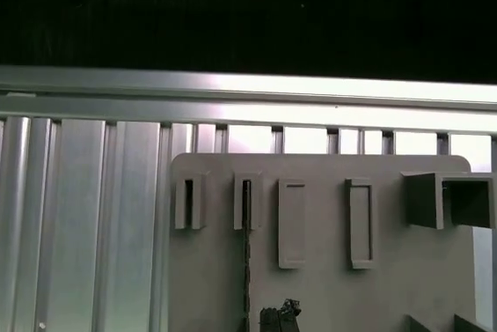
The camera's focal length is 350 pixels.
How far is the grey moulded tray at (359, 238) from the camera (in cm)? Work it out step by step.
Actual size ≈ 20.9 cm
Opposite edges: (170, 262), (473, 265)
Size in pixels = √((473 − 170)² + (265 − 262)²) = 303 px
Depth = focal length × actual size / size in pixels = 350 × 20.9 / 303 = 24.1 cm
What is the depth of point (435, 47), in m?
1.066
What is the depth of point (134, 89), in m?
0.247
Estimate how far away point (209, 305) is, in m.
0.236
